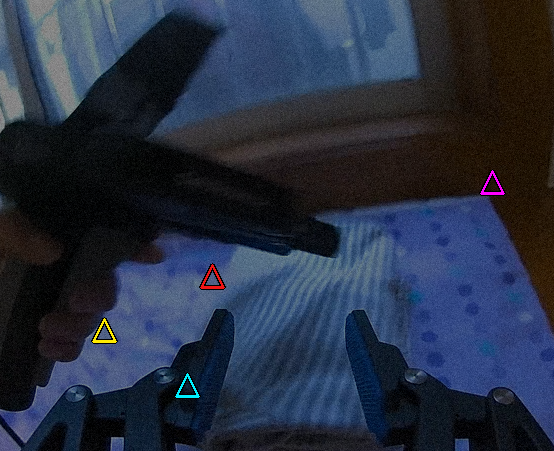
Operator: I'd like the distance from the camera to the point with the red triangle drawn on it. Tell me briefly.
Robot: It's about 295 mm away.
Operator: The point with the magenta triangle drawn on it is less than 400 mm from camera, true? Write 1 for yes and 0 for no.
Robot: 1
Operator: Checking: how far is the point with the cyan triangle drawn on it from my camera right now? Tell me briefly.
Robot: Depth: 72 mm.
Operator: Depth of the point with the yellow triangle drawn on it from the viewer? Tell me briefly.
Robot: It's 263 mm away.
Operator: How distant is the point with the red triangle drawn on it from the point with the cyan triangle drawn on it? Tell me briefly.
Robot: I'd say 226 mm.
